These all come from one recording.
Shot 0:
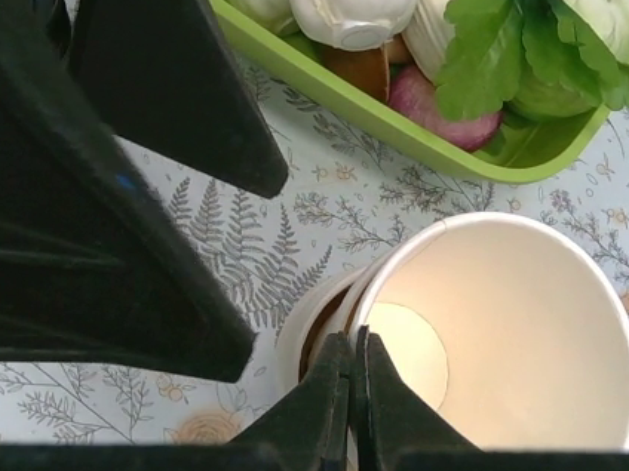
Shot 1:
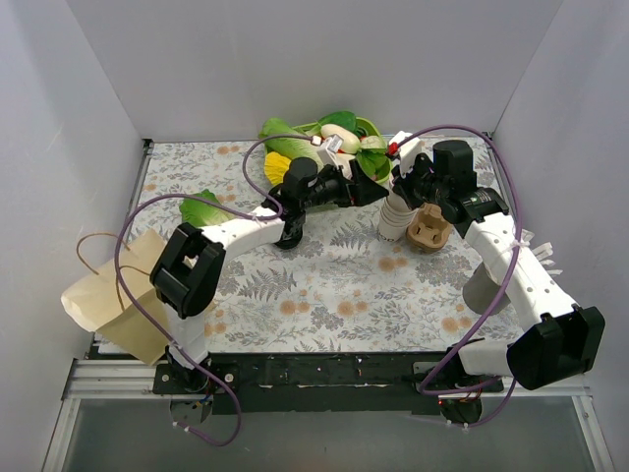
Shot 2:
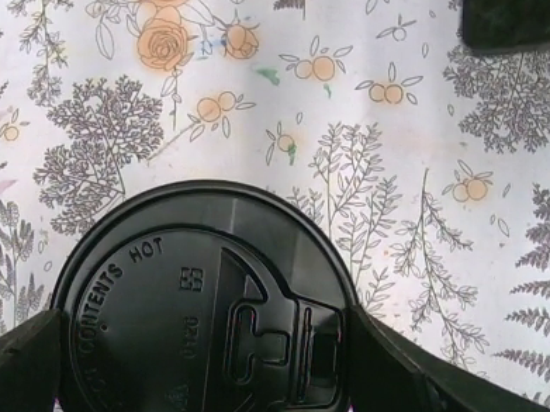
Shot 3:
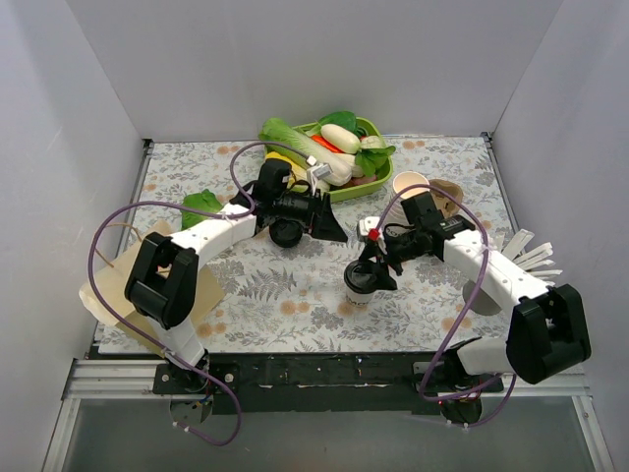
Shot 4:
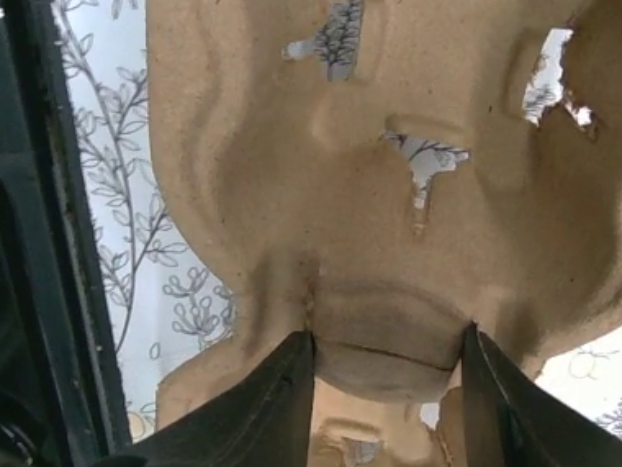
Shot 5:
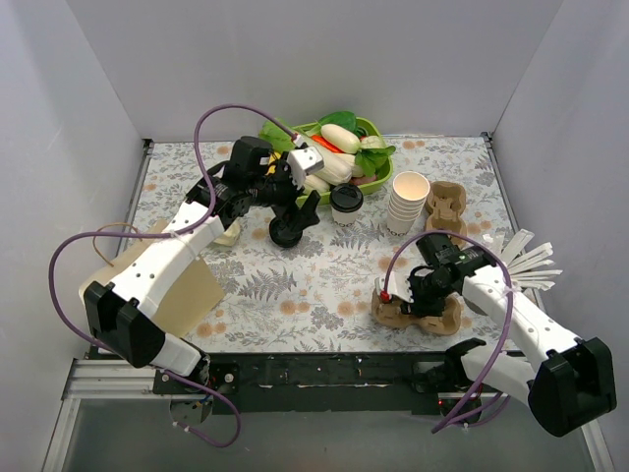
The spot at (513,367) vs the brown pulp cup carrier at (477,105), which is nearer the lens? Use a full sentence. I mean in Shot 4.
From the camera's viewpoint, the closer of the spot at (513,367) and the brown pulp cup carrier at (477,105) is the spot at (513,367).
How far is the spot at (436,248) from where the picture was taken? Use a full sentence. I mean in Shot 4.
The spot at (436,248) is at a depth of 14.2 cm.
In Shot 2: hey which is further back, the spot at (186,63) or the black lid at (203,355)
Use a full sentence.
Between the spot at (186,63) and the black lid at (203,355), the one lying at greater depth is the spot at (186,63).
